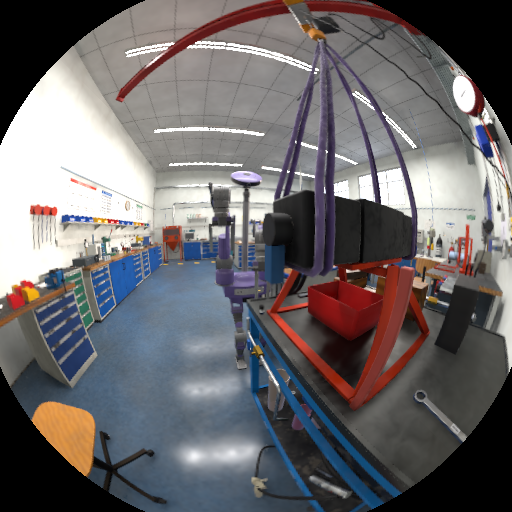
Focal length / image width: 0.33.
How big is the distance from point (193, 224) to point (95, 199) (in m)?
5.24

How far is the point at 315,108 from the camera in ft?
8.80

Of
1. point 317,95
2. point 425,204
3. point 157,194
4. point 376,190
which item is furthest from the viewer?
point 157,194

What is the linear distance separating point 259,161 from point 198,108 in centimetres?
399.3

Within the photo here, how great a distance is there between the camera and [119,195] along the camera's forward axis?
324.9 cm

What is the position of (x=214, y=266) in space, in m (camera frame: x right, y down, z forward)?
(-1.478, 0.374, 5.852)

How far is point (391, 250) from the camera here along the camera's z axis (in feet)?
1.25

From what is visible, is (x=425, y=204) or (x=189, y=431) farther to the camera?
(x=425, y=204)

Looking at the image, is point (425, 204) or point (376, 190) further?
point (425, 204)

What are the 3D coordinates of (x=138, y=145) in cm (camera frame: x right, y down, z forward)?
(-381.5, -358.8, 366.7)

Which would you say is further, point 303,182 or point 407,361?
point 303,182

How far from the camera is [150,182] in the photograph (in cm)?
574.0

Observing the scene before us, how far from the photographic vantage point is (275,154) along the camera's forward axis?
5613mm

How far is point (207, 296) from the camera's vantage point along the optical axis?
10.191ft

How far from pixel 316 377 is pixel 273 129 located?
5296 mm

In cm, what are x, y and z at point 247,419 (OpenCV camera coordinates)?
(-5.9, 113.5, 77.2)

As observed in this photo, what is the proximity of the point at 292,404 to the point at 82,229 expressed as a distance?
371.5cm

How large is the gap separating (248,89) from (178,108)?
1677mm

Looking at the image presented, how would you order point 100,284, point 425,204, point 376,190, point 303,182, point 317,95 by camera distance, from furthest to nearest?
point 303,182 > point 425,204 > point 317,95 > point 100,284 > point 376,190

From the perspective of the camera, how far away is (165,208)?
685.6 cm

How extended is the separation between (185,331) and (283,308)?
175.4cm

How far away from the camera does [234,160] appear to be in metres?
6.19

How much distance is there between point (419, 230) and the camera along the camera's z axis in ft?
10.86
